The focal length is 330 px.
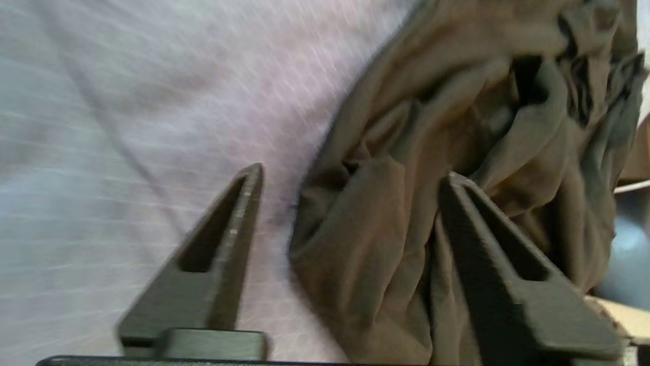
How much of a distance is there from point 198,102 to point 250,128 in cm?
2.3

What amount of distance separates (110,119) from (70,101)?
12mm

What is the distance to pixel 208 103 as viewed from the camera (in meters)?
0.128

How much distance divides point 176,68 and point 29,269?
0.077 meters

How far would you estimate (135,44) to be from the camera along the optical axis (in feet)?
0.365

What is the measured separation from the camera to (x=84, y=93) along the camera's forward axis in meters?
0.104

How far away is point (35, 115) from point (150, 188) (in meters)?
0.037

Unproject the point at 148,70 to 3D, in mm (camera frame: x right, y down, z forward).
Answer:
(-60, -41, 113)

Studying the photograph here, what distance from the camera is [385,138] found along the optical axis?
0.459 ft

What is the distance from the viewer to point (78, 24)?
0.341 ft

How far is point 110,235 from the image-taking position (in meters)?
0.106

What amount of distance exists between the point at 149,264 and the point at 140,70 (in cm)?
6.6

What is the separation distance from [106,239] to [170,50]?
6.8cm

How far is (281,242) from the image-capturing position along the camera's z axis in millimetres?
132

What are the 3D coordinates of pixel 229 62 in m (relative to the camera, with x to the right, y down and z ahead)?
(-0.037, -0.050, 0.132)

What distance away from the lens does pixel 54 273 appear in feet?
0.320

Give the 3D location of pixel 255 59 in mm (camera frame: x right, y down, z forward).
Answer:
(-28, -54, 138)

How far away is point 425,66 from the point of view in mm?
146

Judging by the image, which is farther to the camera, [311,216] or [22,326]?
[311,216]

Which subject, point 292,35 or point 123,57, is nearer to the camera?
point 123,57
